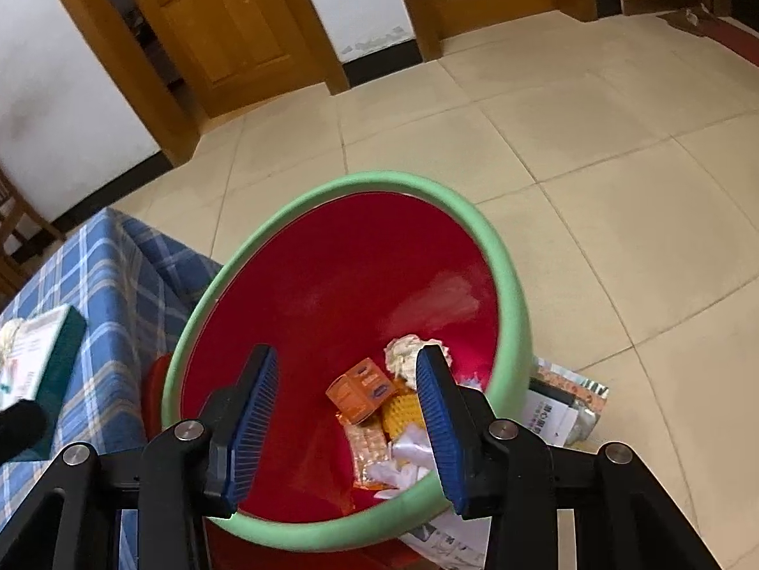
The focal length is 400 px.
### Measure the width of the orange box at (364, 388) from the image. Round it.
0.06 m wide.

